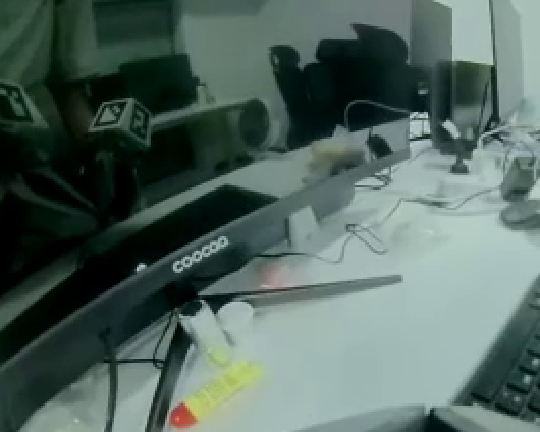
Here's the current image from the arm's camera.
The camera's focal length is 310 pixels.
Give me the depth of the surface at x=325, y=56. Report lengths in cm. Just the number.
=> 26.3
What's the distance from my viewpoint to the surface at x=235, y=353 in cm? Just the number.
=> 27.8
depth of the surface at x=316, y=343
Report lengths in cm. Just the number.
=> 26.2
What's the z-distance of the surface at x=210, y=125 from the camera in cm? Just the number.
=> 21.7
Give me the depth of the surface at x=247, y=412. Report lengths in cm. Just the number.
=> 21.8
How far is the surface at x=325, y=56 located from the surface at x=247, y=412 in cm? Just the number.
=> 29.6
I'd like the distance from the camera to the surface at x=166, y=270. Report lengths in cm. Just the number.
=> 21.5
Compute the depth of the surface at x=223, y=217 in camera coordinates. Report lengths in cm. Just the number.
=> 23.7
